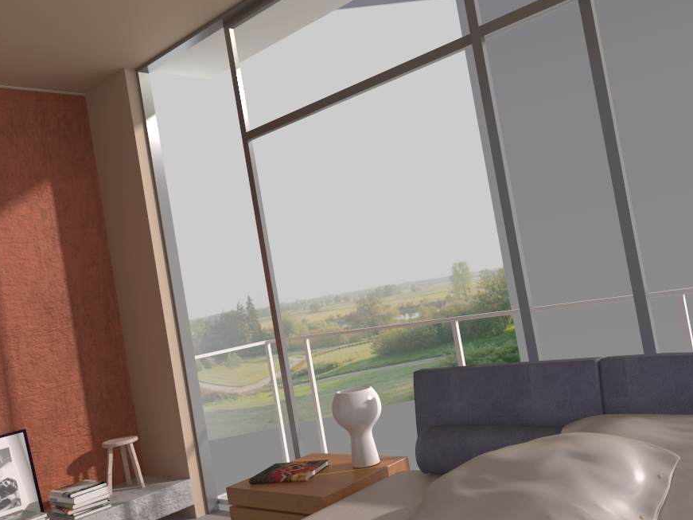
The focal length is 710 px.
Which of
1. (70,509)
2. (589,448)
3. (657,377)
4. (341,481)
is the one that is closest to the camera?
(589,448)

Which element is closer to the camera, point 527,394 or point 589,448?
point 589,448

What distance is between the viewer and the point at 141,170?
494 cm

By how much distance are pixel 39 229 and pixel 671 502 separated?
172 inches

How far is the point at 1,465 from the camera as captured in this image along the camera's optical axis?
4.47 meters

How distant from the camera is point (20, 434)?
4610 millimetres

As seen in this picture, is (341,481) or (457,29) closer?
(341,481)

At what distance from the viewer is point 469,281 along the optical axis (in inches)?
893

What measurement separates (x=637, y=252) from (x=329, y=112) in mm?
20255

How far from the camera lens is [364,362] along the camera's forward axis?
22.1 m

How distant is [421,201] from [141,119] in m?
18.1

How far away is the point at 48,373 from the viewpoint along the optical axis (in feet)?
15.8

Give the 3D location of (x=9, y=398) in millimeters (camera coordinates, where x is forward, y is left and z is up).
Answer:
(4614, 2201, -903)

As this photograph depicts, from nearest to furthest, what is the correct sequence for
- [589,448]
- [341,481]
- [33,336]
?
[589,448] → [341,481] → [33,336]

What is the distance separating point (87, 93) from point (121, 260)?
1297mm

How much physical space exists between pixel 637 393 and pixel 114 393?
3.88 m

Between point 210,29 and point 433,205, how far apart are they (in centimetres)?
1859

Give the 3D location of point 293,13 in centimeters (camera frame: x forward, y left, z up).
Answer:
(454, 34, 158)

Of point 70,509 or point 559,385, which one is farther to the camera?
point 70,509

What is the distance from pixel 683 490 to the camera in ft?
6.23

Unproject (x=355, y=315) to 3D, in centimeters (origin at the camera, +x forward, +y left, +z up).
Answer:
(2212, -28, -175)

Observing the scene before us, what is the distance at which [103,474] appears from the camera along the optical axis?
4.99 meters

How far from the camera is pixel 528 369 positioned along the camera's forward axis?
2.69 metres
